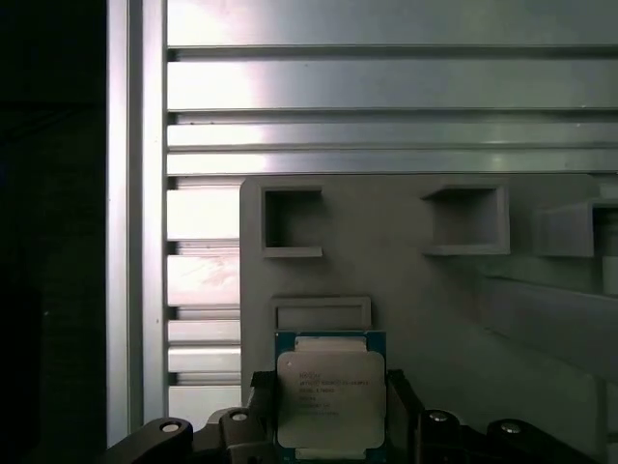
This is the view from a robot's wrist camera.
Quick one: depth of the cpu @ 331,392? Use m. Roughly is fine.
0.15

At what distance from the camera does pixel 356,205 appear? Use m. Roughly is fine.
0.23

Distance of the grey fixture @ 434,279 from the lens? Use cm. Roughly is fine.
23

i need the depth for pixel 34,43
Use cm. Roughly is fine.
107

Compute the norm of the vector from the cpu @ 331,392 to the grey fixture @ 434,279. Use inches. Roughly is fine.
4

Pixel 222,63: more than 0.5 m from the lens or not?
No

